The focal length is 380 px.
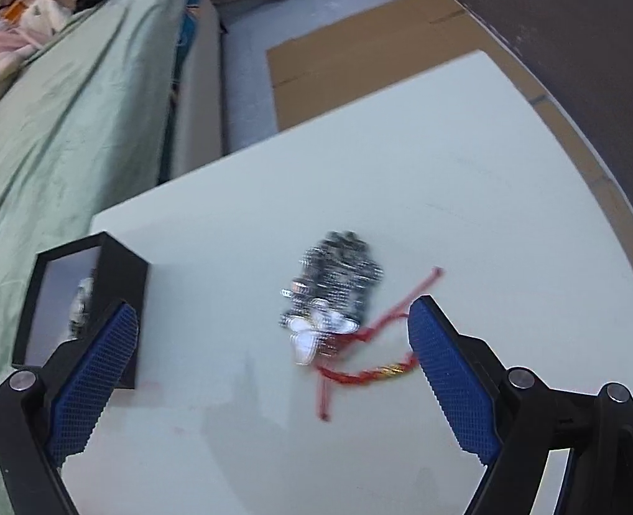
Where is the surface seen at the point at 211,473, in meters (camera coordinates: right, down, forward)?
(-0.063, 0.146, 0.219)

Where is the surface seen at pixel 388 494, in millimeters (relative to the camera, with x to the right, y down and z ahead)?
(43, 133, 181)

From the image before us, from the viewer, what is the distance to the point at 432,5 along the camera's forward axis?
3.377 feet

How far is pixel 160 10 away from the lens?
2.539 ft

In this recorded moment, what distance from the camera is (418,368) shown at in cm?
21.0

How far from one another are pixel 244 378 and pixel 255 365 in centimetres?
1.2

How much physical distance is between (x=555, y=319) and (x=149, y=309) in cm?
29.9

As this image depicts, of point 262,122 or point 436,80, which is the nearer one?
point 436,80

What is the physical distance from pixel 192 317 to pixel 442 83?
279mm

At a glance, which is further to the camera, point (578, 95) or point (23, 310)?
point (578, 95)

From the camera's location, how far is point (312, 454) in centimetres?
20.7

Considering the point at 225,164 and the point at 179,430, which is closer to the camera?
the point at 179,430

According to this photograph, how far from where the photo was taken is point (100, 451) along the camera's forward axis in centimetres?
24.9

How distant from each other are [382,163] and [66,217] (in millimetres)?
405

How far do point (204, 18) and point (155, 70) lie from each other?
25.12 inches

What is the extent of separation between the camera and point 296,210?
292 mm

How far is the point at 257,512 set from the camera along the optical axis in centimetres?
19.8

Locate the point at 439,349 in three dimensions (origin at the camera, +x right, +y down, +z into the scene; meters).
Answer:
(0.034, 0.026, 0.100)

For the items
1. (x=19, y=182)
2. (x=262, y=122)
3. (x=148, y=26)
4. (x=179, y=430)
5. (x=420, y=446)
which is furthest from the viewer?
(x=262, y=122)

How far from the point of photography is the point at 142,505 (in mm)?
218

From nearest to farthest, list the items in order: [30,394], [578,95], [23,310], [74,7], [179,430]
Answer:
[30,394]
[179,430]
[23,310]
[578,95]
[74,7]

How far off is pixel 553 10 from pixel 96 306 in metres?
0.885

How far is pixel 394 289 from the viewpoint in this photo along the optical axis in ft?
0.776
